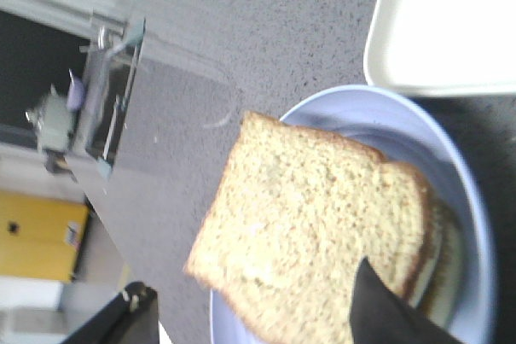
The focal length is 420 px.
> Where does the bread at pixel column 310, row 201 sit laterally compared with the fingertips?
Roughly 29 mm right for the bread at pixel column 310, row 201.
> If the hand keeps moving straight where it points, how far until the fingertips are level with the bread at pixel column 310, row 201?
About 92 mm along the axis.
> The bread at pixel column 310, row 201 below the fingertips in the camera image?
No.
